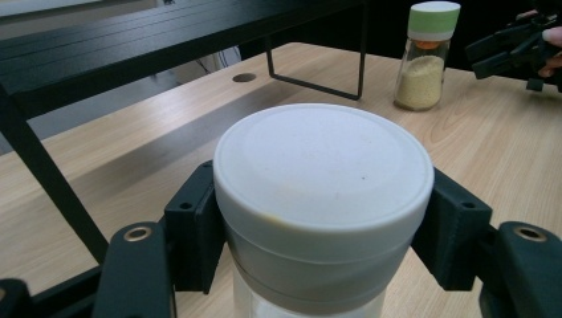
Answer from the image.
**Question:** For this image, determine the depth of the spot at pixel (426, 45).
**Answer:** Roughly 37.9 cm from the viewpoint.

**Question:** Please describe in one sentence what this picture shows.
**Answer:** The picture shows a black gripper around a white-lidded container above a light wooden table, with a black rack on the left, a clear jar of beige granular material in the background, and part of another black device near a hand at the right.

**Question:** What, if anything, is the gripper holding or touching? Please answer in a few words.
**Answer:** A container with a white lid.

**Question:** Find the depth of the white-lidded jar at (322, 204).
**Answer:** About 6.3 cm from the camera.

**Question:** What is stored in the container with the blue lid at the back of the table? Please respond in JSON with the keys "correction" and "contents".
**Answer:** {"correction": "The lid of the container at the back is green and white, not blue.", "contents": "a pale, beige granular substance"}

